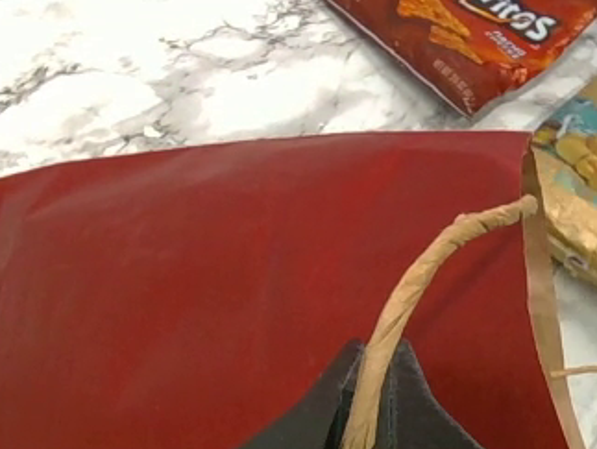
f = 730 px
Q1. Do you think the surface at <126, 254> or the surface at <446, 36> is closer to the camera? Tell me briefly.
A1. the surface at <126, 254>

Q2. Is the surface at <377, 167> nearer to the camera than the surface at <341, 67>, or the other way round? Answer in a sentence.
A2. The surface at <377, 167> is the nearer one.

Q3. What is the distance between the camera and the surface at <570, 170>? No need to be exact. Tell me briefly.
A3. Roughly 52 centimeters.

